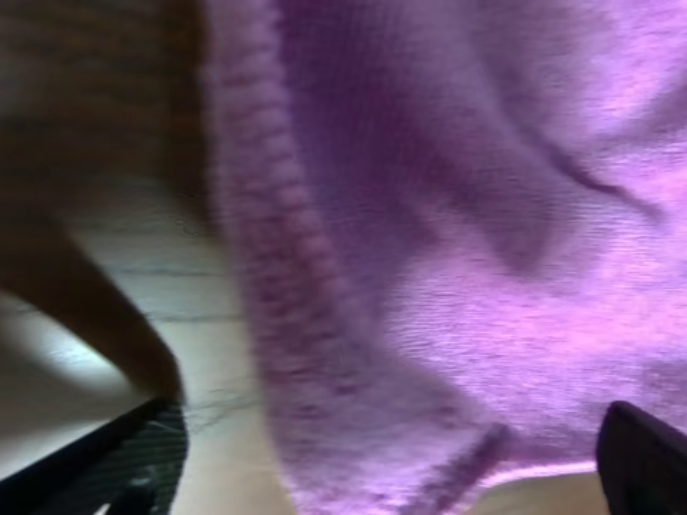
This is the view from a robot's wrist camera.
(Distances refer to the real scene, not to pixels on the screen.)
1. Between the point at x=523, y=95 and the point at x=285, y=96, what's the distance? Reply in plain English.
The vector from the point at x=523, y=95 to the point at x=285, y=96 has a length of 5.5 cm.
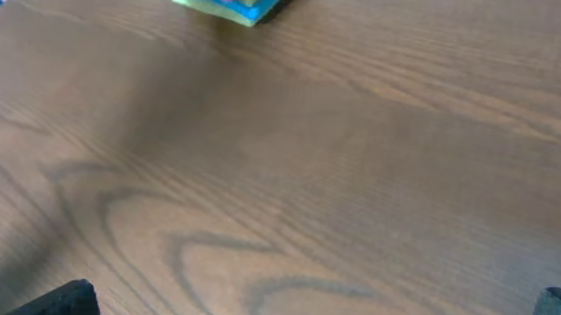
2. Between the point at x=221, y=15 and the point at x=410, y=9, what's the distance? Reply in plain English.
The vector from the point at x=221, y=15 to the point at x=410, y=9 has a length of 25.0 cm.
